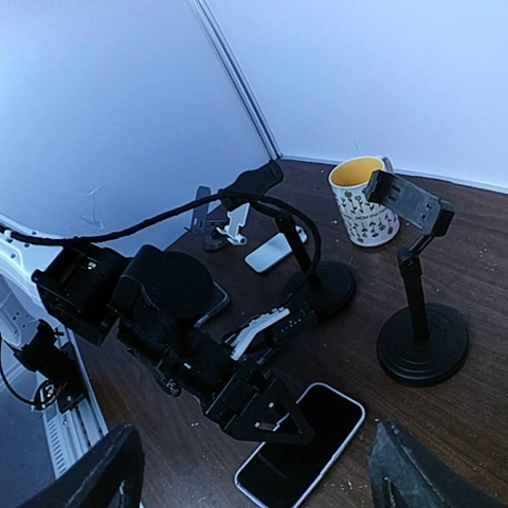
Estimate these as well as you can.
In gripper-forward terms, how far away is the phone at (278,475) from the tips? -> Close to 14.4 cm.
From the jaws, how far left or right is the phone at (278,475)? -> 2.9 cm to the right to line up with the phone at (278,475).
